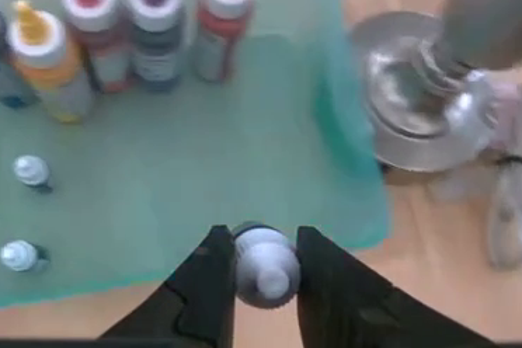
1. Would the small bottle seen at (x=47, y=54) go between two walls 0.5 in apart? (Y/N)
N
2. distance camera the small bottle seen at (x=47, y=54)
The small bottle seen at (x=47, y=54) lies at roughly 23.8 cm from the camera.
